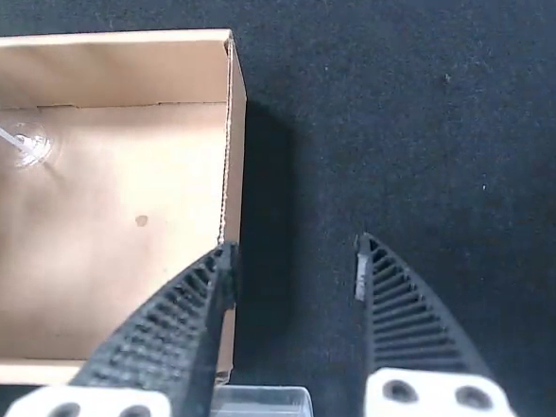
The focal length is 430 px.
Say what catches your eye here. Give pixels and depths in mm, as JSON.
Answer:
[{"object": "thin tube", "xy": [23, 147], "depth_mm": 234}]

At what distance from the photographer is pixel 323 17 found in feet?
0.83

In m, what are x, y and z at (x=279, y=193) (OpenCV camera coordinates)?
(0.001, -0.008, 0.218)

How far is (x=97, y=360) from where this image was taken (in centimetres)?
8.9

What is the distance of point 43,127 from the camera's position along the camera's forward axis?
0.24 meters

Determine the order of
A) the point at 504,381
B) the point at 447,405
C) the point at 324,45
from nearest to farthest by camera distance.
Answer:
1. the point at 447,405
2. the point at 504,381
3. the point at 324,45

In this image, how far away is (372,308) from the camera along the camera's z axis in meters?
0.11

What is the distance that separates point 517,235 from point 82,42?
0.22 metres

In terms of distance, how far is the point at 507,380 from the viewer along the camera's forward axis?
7.10 inches

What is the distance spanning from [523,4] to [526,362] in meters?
0.20

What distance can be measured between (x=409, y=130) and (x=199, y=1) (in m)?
0.15

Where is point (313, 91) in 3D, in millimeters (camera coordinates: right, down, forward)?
(20, -66, 237)

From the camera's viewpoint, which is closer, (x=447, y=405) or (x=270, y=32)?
(x=447, y=405)

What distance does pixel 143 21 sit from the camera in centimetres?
26.4

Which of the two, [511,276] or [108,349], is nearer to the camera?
[108,349]

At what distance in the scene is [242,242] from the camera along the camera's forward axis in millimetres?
211

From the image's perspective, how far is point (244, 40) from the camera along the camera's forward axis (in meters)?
0.25

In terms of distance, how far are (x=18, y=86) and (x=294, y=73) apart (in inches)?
5.68
